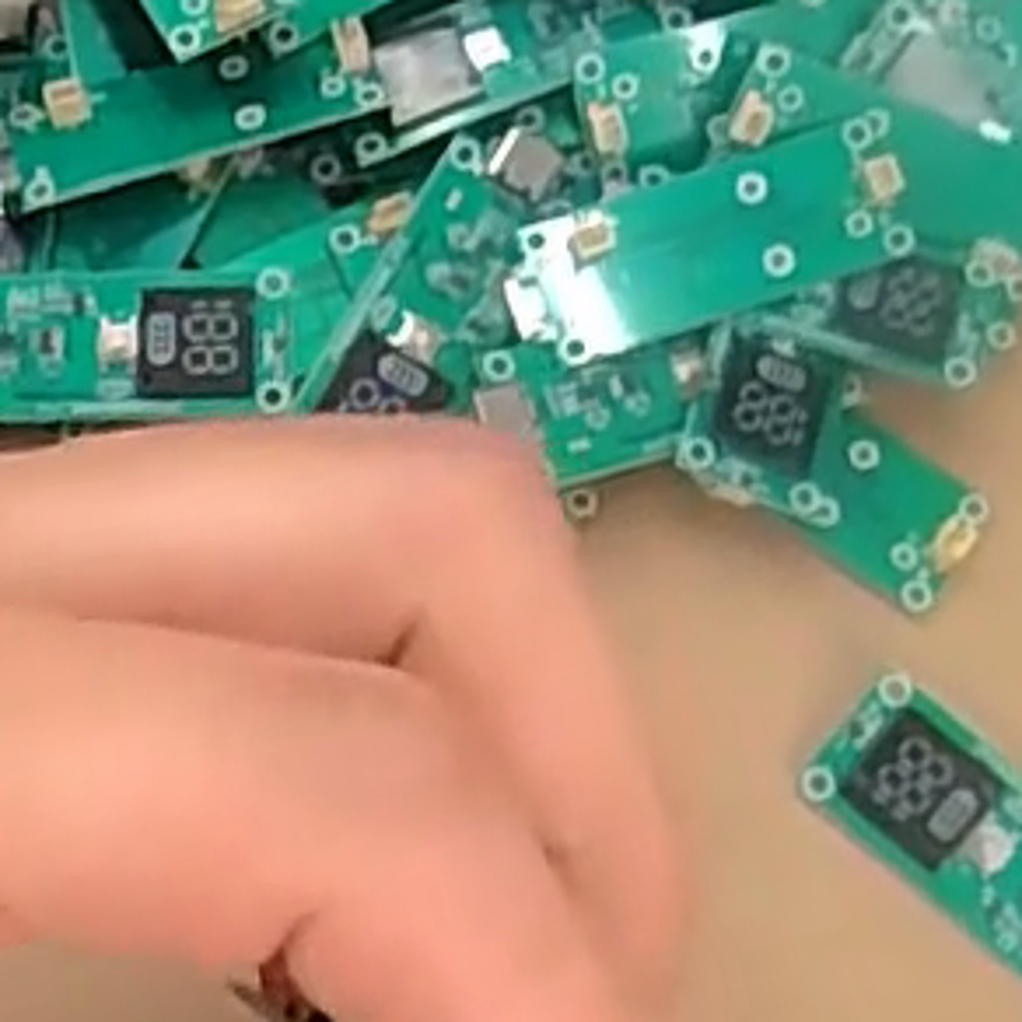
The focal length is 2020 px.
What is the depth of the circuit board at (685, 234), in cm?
25.6
